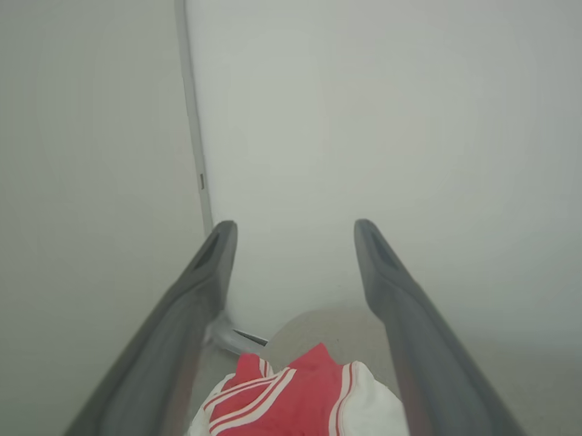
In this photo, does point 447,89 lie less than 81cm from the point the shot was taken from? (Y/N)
Y
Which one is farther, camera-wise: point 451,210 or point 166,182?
point 166,182
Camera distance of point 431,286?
54.9cm
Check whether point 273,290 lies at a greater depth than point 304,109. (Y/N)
Y
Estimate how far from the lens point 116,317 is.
57.5cm
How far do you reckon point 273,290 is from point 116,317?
33.9cm
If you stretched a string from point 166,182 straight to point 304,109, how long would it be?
32.0cm
